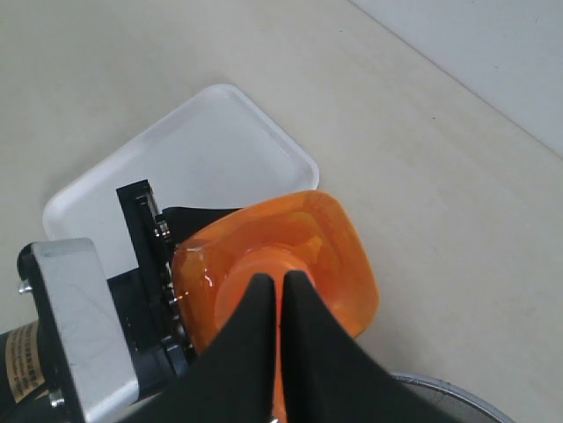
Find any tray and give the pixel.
(210, 150)
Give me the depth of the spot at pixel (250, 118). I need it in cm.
45.0 centimeters
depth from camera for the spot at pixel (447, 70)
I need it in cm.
43.1 centimeters
